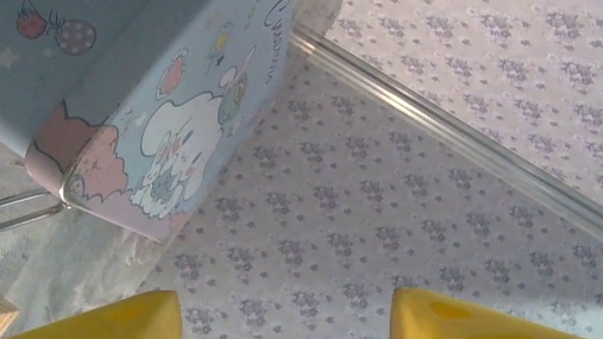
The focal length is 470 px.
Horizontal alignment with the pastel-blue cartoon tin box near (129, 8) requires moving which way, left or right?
Left
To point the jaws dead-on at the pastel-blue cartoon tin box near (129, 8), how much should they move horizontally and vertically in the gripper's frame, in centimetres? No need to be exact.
5 centimetres to the left, 5 centimetres up
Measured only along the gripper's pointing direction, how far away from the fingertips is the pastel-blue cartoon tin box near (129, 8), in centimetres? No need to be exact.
7 centimetres
